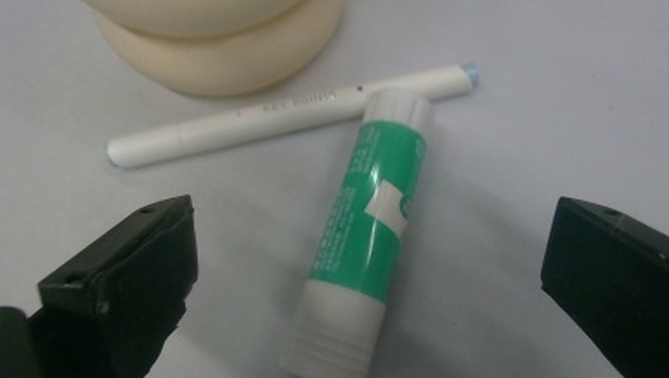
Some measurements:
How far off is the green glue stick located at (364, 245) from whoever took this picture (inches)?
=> roughly 4.4 inches
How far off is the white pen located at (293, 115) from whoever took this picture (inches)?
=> roughly 5.6 inches
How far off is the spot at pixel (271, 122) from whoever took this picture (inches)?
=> roughly 5.6 inches
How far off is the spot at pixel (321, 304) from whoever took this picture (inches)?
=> roughly 4.2 inches
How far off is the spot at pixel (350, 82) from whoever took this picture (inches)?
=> roughly 6.3 inches
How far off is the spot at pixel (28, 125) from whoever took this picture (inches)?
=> roughly 6.0 inches
